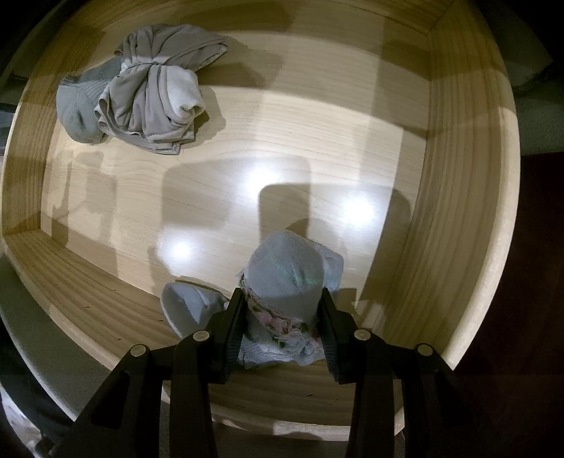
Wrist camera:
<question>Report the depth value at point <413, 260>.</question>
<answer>0.108 m.</answer>
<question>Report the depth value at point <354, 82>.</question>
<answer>0.109 m.</answer>
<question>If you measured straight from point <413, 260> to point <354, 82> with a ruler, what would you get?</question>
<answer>0.118 m.</answer>
